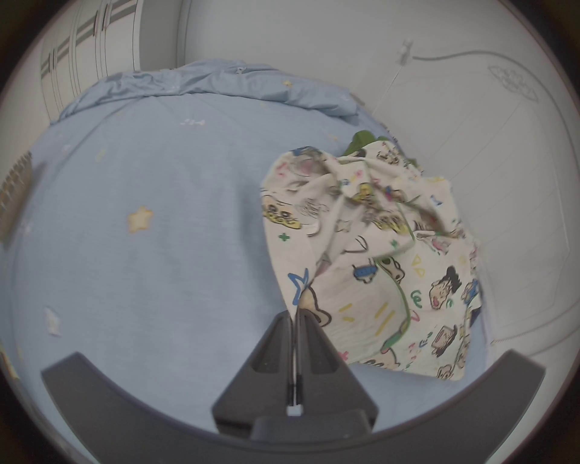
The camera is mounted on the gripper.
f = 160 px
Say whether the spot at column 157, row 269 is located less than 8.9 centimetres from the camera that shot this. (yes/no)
No
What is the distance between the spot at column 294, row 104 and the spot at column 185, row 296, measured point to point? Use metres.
0.570 metres
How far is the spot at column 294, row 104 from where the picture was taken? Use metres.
0.420 metres
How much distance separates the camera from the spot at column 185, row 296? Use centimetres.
12.1 centimetres
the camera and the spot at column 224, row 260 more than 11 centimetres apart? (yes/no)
Yes
